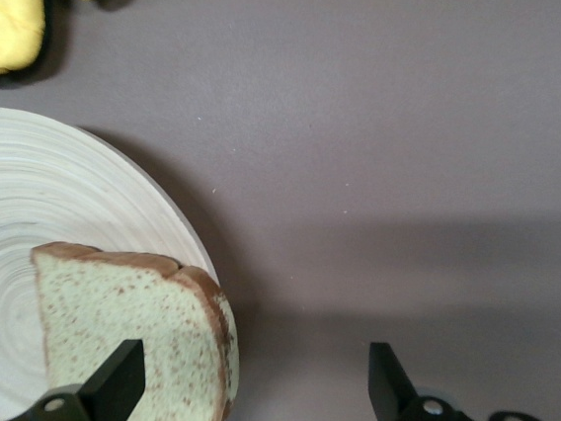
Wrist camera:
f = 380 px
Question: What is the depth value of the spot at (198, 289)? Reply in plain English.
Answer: Roughly 0.194 m from the viewpoint.

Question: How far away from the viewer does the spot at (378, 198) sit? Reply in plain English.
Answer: About 0.228 m from the camera.

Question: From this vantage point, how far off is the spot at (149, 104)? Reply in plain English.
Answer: Somewhere near 0.246 m.

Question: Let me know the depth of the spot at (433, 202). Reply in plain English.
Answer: Around 0.223 m.

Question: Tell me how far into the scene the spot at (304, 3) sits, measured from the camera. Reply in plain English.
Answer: About 0.224 m from the camera.

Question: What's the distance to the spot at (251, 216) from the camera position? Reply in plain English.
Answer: 0.242 m from the camera.

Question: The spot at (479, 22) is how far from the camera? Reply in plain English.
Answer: About 0.209 m.

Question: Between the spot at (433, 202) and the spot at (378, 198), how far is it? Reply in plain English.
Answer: It comes to 0.031 m.

